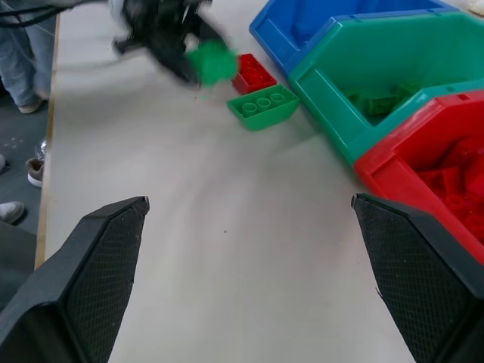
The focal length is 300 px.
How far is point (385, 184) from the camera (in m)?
0.195
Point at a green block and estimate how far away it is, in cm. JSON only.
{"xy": [266, 107], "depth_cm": 26.5}
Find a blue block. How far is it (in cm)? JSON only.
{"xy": [281, 17], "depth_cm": 34.9}
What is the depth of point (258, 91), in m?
0.274
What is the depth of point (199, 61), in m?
0.239
